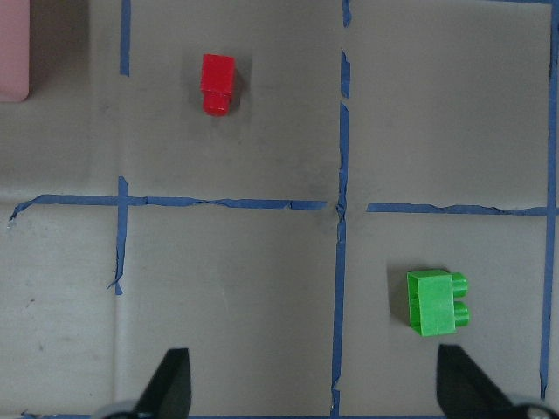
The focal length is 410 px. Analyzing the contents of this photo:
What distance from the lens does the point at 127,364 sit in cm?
44.4

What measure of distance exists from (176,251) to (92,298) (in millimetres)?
104

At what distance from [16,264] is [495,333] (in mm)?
536

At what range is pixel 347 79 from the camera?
0.444 metres

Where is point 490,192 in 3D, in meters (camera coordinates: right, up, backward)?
(0.235, 0.019, -0.456)

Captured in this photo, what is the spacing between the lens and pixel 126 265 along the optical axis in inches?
17.34

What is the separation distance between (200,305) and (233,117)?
20.9 centimetres

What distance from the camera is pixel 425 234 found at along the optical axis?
0.454m

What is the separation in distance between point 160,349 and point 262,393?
0.123m

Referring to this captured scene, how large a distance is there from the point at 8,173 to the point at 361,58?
1.310 ft

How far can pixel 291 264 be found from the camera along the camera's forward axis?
0.448 metres

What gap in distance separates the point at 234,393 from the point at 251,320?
0.083m

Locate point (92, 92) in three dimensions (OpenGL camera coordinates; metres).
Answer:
(-0.202, 0.125, -0.433)

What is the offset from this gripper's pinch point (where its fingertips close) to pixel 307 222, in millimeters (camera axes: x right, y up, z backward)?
(16, 44, -287)

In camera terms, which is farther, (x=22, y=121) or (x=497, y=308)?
(x=497, y=308)

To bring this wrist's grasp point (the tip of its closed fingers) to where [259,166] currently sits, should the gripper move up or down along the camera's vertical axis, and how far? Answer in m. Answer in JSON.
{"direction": "up", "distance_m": 0.105}

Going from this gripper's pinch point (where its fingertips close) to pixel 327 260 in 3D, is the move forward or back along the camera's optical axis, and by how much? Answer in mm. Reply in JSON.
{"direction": "forward", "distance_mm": 289}

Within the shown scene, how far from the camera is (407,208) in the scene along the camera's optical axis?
17.78 inches

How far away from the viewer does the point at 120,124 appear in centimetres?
43.5

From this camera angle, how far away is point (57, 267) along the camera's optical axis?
0.437 metres

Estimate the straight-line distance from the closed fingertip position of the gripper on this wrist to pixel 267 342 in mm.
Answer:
304

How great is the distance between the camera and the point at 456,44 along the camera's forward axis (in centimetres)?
44.9

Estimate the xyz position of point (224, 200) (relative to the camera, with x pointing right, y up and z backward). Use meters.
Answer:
(-0.062, 0.010, -0.443)
